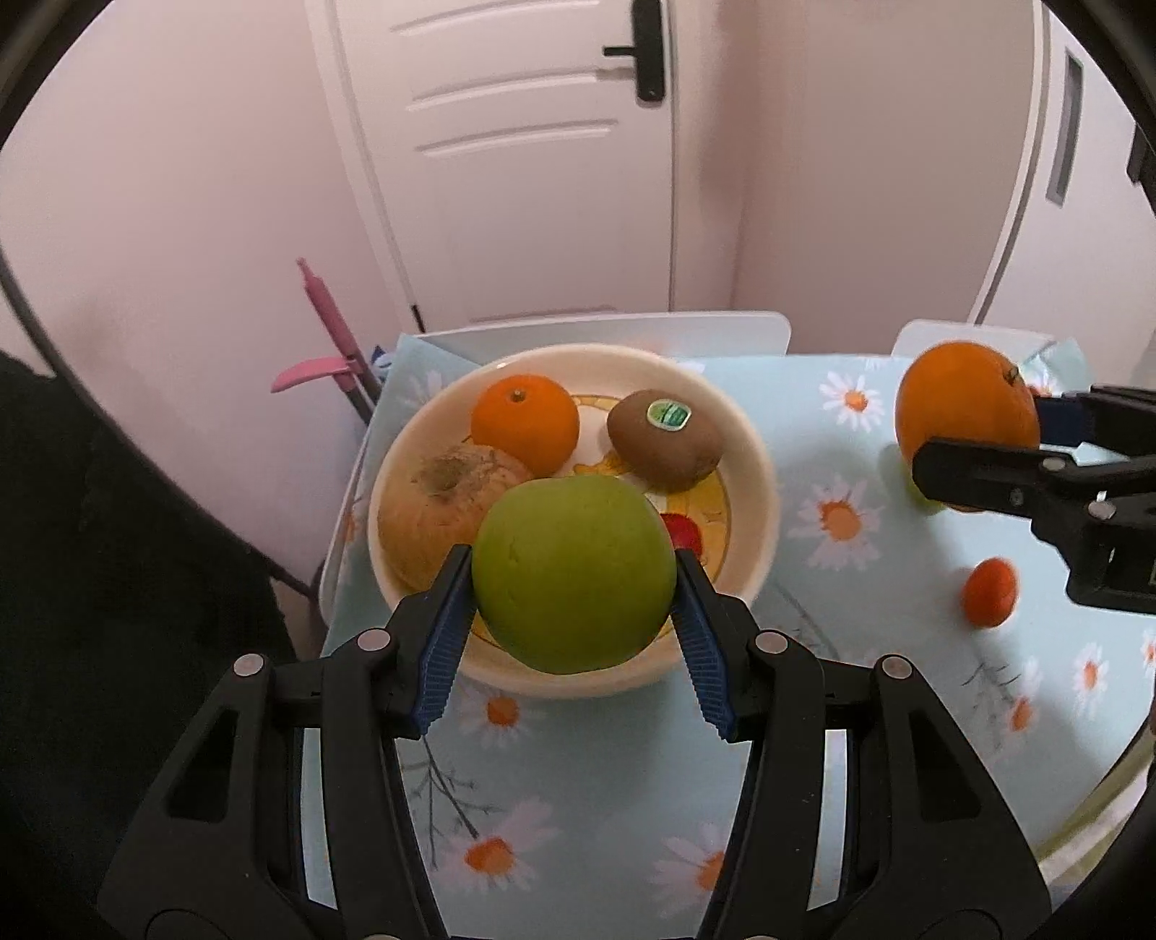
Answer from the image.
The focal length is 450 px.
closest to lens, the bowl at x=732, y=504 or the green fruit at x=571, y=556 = green fruit
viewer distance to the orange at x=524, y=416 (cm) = 21.9
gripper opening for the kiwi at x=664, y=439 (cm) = 5.8
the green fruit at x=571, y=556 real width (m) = 0.046
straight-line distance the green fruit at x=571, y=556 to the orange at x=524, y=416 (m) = 0.137
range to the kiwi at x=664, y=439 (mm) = 211
